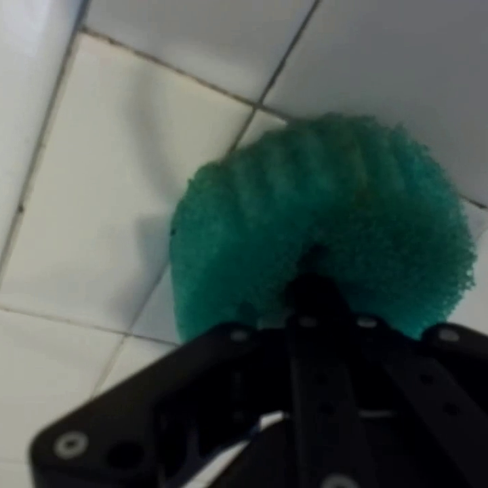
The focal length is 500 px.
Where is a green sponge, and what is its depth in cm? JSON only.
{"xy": [329, 202], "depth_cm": 13.8}
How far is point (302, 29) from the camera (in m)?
0.139
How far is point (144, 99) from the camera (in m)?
0.146
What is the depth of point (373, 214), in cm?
14.1
